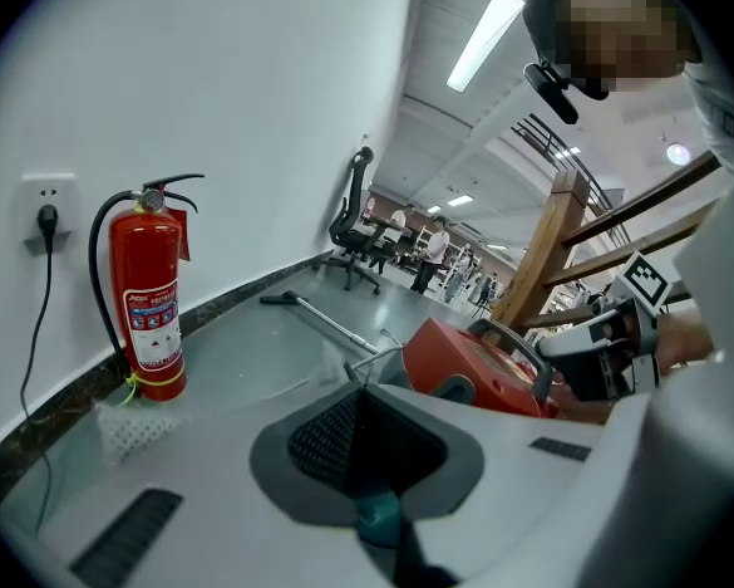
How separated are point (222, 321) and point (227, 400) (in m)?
0.33

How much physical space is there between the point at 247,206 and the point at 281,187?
213 mm

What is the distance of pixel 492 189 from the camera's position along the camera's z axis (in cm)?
323.7

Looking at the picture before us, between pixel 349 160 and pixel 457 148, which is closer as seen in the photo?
pixel 349 160

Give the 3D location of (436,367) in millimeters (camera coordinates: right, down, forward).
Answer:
(71, 75, 181)

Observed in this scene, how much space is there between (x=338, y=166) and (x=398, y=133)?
2904 millimetres

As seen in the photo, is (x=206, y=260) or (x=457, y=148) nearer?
(x=206, y=260)

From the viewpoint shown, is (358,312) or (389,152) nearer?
(358,312)

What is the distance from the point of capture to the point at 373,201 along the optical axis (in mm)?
1873

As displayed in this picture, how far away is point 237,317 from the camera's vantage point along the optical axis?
65.8 cm

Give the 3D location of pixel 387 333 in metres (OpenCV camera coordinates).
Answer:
(0.123, 0.242, 1.139)

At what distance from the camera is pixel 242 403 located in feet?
1.30

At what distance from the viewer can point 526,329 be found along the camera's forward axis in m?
0.76

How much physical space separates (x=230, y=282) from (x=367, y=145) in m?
1.83

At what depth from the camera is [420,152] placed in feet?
10.87

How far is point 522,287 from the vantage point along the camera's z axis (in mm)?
781

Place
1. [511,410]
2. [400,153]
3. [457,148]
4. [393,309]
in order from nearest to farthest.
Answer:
[511,410]
[393,309]
[457,148]
[400,153]

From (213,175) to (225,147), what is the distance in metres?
0.08

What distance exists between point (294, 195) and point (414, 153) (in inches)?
154.10

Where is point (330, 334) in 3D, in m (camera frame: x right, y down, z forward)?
(-0.170, 0.192, 0.863)

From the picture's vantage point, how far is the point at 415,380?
192 mm

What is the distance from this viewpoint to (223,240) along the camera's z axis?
50.1 cm

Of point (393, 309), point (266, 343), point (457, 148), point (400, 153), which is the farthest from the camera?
point (400, 153)
